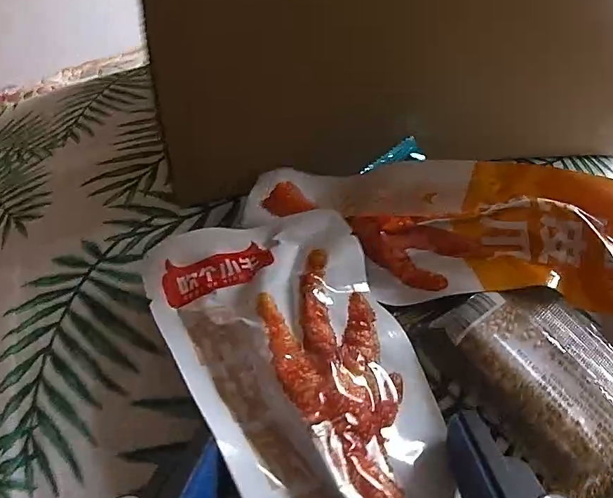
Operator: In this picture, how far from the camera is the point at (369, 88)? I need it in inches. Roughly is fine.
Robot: 7
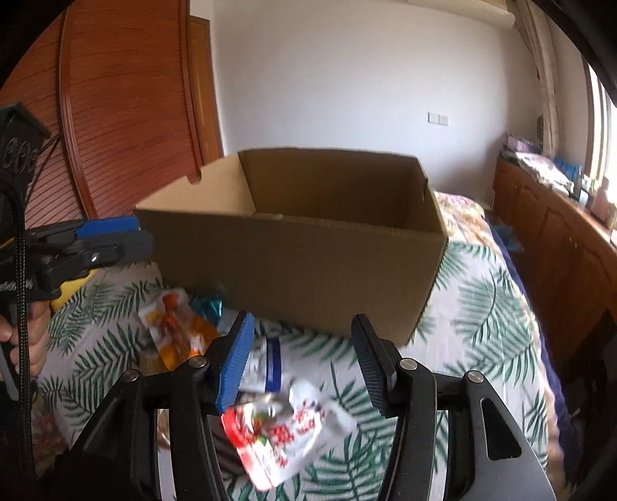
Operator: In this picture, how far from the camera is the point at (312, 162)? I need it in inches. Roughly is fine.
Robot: 14
